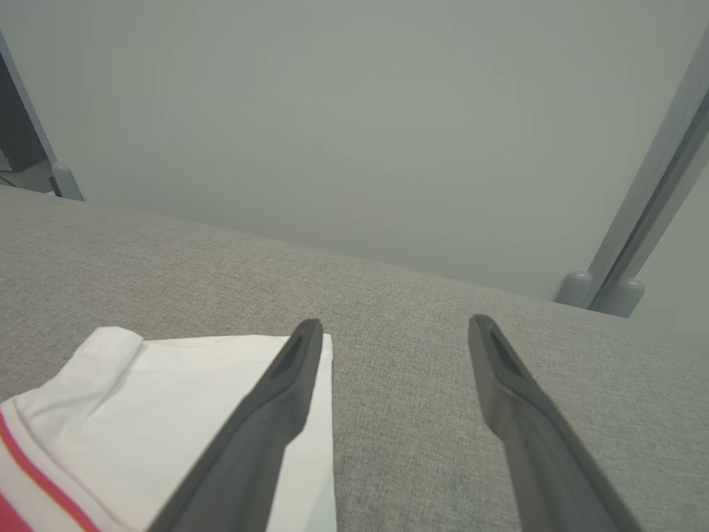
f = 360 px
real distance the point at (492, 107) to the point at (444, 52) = 3.1 inches
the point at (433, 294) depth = 11.0 inches
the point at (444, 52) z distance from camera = 14.5 inches
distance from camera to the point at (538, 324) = 10.2 inches
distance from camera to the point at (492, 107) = 15.1 inches
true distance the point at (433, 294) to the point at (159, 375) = 7.3 inches
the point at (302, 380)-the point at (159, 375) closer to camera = the point at (302, 380)
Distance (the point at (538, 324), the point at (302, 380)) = 9.1 inches
